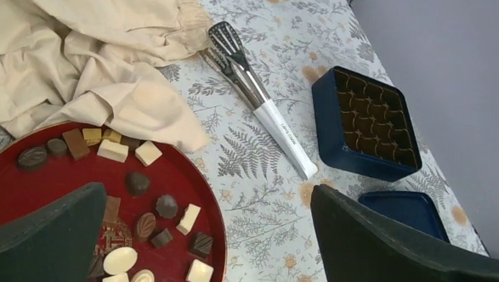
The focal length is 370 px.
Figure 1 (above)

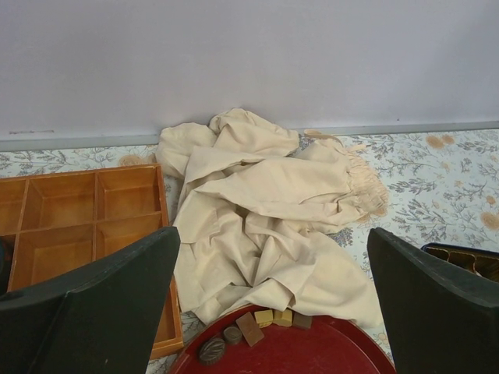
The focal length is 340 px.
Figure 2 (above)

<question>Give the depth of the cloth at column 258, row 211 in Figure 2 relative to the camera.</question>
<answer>about 45.8 cm</answer>
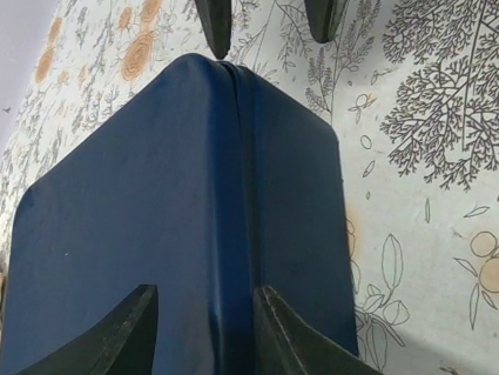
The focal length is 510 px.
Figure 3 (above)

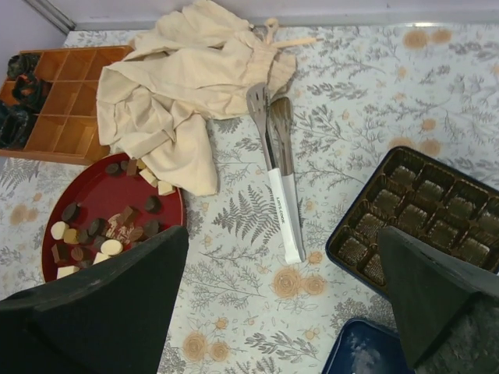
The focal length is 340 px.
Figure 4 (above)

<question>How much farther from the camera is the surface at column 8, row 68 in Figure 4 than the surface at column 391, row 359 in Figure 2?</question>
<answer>43.1 cm</answer>
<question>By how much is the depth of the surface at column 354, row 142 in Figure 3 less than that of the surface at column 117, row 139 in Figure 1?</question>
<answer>23.8 cm</answer>
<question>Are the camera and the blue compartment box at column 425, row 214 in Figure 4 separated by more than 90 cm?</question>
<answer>nope</answer>
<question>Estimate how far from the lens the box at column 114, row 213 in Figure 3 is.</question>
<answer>about 19.6 cm</answer>
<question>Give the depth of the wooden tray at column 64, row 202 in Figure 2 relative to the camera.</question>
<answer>about 50.5 cm</answer>
